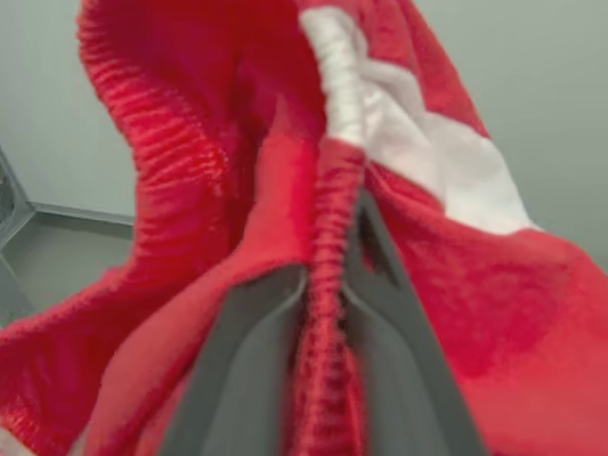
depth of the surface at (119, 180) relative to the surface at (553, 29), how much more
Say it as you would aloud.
eleven inches
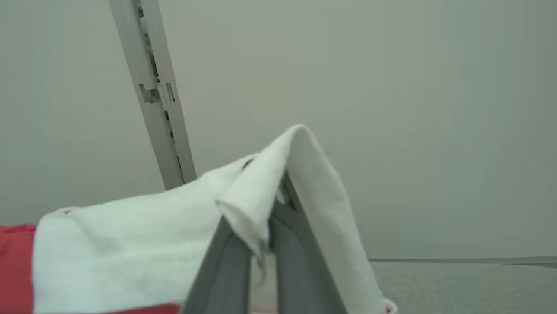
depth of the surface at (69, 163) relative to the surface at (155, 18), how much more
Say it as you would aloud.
five inches
